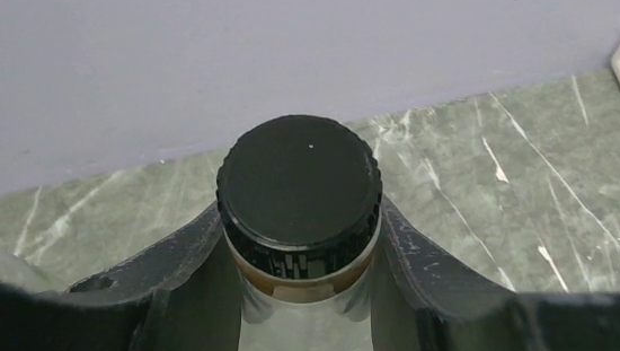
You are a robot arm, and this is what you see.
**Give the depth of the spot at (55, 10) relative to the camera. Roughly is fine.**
31 centimetres

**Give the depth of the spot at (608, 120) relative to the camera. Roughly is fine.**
44 centimetres

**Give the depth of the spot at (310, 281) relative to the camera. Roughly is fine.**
10 centimetres

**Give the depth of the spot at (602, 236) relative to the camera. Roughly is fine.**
38 centimetres

